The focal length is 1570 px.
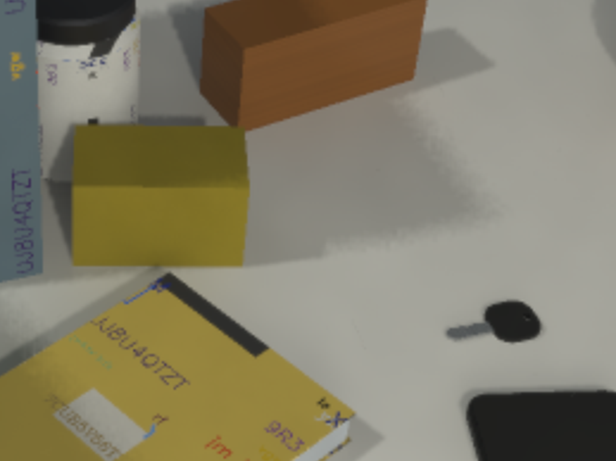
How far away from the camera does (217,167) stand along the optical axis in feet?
2.519

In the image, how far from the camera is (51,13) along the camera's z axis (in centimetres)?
76.3

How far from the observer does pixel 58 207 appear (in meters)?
0.813

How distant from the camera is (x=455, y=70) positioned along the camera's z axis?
937mm

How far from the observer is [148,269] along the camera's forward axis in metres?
0.785

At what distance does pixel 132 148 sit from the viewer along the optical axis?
773 mm

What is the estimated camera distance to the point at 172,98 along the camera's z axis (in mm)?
893
